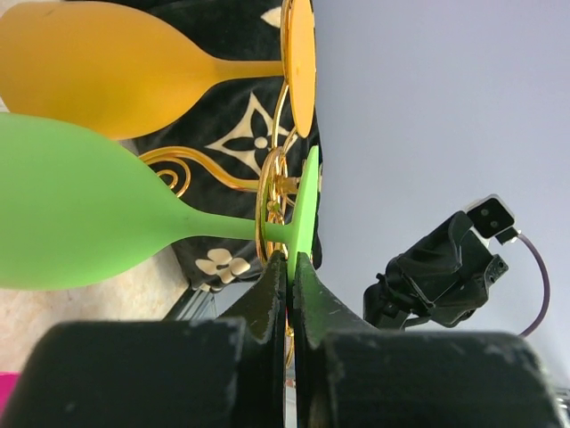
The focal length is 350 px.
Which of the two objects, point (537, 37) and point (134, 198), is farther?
point (537, 37)

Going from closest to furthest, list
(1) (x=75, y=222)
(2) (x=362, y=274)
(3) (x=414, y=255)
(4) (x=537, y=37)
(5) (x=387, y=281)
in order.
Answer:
(1) (x=75, y=222), (3) (x=414, y=255), (5) (x=387, y=281), (4) (x=537, y=37), (2) (x=362, y=274)

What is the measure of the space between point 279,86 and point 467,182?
43.2 centimetres

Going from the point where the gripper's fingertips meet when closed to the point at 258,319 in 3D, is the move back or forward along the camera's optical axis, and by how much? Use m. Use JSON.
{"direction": "back", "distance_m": 0.071}

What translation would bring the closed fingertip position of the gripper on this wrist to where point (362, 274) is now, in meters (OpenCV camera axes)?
(0.175, 0.124, 0.686)

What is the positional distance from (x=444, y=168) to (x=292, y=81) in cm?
63.0

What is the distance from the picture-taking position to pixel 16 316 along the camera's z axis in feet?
1.279

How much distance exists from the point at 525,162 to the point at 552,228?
16.1 cm

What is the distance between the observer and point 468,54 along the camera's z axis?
0.623 meters

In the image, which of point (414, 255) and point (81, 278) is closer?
point (81, 278)

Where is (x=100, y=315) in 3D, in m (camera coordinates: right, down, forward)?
(-0.287, 0.153, 0.523)

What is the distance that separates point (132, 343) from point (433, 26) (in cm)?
73.4

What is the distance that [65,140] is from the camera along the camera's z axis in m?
0.135

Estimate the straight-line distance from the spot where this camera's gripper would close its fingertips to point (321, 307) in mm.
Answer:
63

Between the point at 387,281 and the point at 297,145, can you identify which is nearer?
the point at 387,281

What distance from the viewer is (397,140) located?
27.62 inches

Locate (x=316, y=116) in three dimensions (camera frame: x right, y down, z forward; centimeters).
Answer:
(5.5, -19.9, 70.7)

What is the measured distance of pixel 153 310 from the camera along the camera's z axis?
2.192 ft

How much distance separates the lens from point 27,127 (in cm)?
13.2

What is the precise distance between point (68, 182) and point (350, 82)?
633mm

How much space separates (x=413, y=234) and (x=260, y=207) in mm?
696

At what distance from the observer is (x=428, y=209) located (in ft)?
2.446

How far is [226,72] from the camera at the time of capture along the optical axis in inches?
7.67

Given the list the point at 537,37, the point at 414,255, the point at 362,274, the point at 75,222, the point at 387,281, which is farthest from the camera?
the point at 362,274

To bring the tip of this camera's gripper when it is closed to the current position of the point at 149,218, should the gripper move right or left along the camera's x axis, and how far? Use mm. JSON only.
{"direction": "left", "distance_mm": 58}

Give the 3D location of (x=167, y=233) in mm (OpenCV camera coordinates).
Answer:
(-51, 8, 145)

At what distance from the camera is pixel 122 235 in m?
0.136
